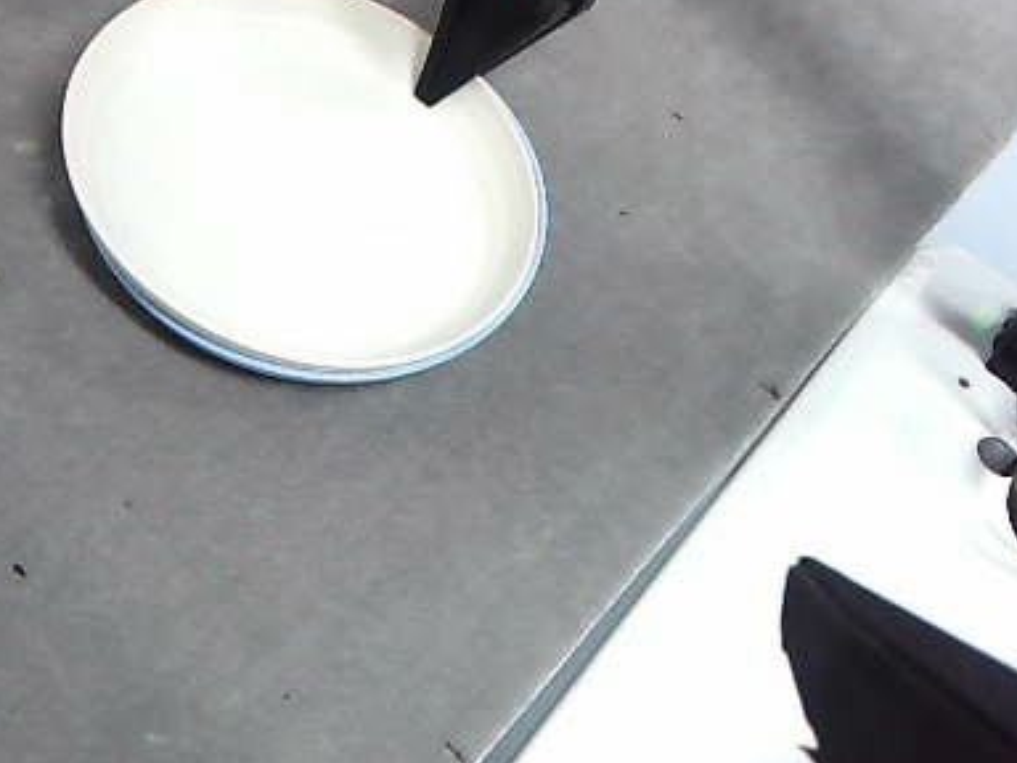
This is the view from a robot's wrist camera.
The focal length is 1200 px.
| width of the white plate at <327, 229> | 21 cm. |
| the white plate at <327, 229> z-depth | 51 cm. |
